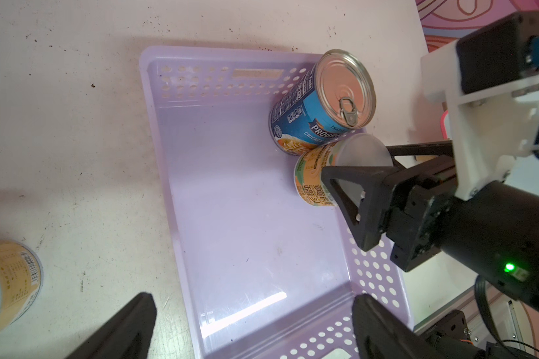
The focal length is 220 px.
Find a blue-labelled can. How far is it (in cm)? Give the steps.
Pixel: (305, 118)
Opposite edges: (305, 73), (335, 138)
Size in pixels = sqrt((335 - 305)**2 + (138 - 73)**2) = 72 px
Real size ~ 7.6 cm
Depth = focal length * real size / size in pixels = 220 * 7.6 / 72 = 23.2 cm
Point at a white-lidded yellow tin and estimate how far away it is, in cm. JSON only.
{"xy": [311, 180], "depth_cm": 27.1}
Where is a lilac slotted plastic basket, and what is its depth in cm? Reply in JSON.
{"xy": [202, 81], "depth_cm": 23.9}
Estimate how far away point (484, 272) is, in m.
0.145
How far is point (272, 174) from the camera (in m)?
0.313
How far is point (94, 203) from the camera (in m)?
0.229
